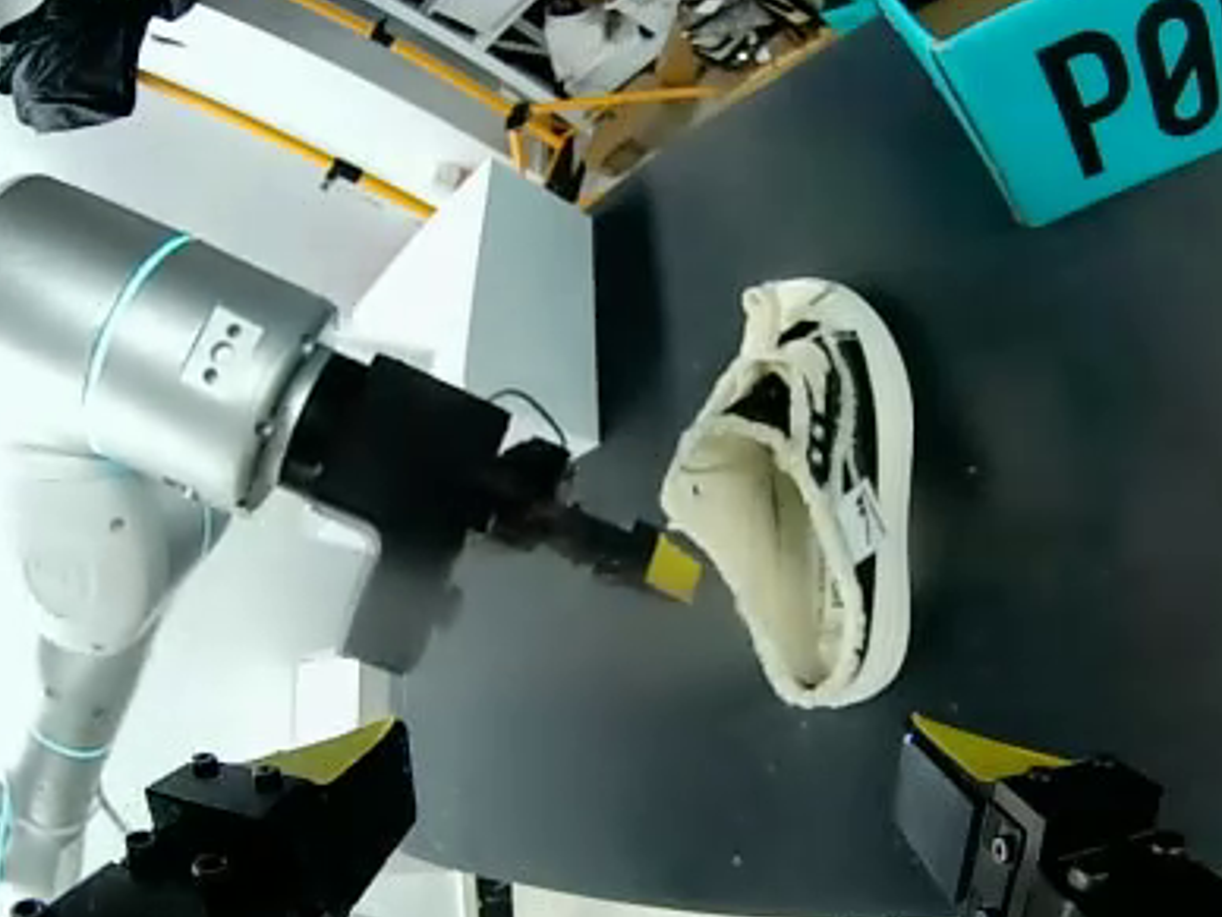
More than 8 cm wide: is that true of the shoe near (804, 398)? Yes.
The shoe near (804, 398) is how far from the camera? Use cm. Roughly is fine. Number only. 33
